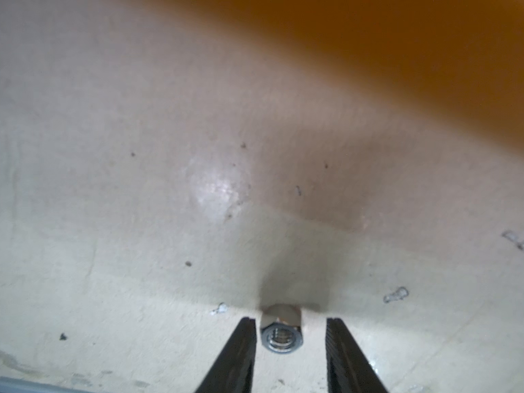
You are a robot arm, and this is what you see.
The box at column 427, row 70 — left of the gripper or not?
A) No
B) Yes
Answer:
A)
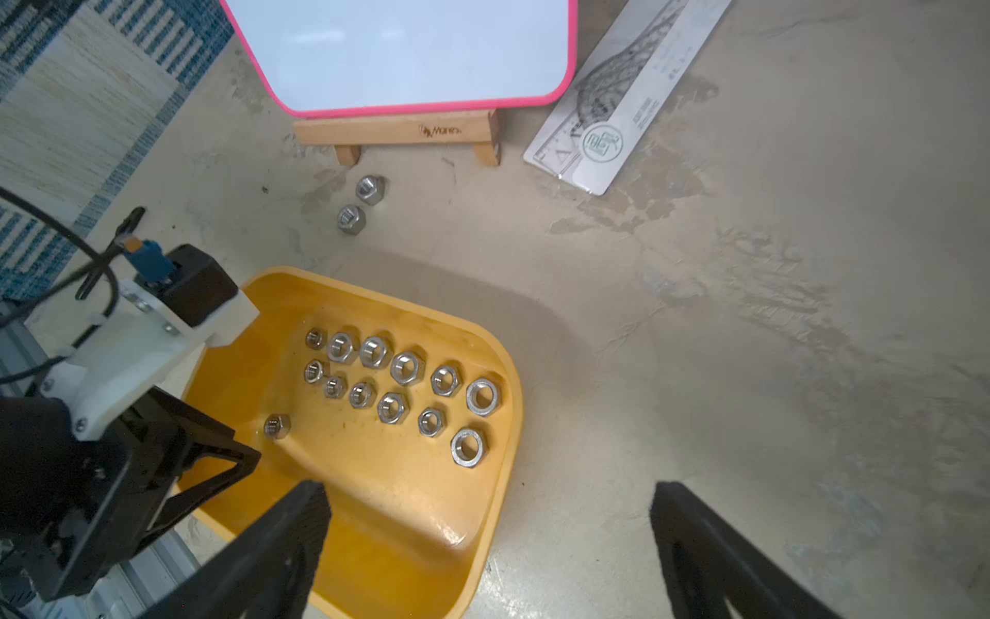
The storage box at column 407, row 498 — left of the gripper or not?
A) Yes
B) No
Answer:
A)
